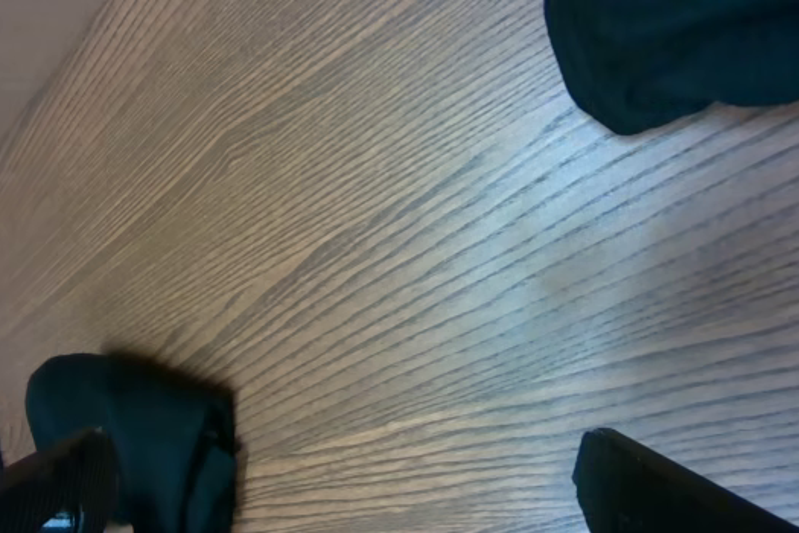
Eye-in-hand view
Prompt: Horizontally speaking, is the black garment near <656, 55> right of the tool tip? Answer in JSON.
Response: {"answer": true}

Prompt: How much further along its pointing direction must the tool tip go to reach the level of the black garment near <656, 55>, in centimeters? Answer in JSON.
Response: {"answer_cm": 13.7}

